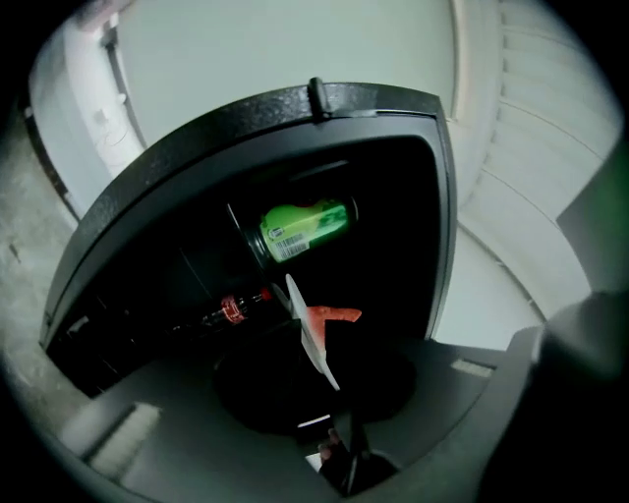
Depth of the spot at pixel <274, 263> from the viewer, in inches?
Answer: 6.4 in
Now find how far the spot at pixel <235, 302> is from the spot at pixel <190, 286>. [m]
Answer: 0.162 m
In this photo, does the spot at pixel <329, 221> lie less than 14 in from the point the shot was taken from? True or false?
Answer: true
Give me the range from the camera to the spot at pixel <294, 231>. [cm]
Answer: 14.5 cm
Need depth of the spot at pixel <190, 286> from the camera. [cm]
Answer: 28.5 cm
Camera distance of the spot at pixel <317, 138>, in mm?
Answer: 58 mm
